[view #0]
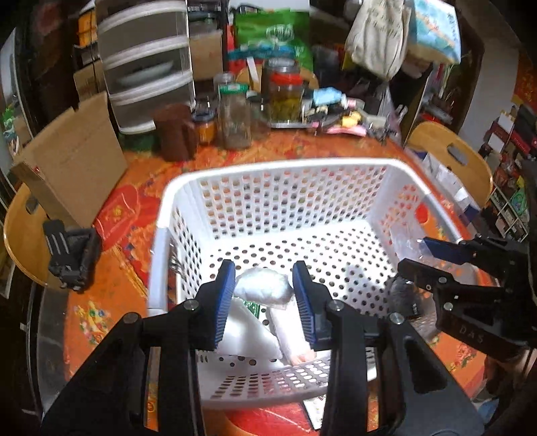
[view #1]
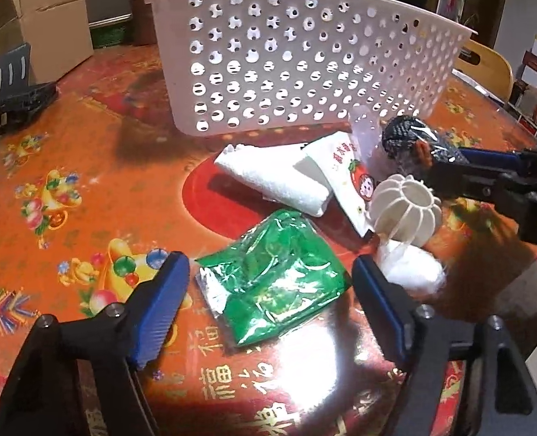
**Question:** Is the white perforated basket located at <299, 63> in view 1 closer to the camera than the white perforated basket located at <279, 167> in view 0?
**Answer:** Yep.

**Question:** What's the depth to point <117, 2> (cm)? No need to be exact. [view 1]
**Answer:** Roughly 38 cm.

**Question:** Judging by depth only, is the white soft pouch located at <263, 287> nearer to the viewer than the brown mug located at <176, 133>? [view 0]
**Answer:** Yep.

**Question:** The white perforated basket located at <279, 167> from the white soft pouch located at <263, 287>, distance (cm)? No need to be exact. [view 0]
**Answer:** Roughly 14 cm.

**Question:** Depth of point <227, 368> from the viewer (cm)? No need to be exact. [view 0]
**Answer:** Roughly 18 cm.

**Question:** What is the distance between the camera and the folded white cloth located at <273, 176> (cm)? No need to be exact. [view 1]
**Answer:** Roughly 15 cm.

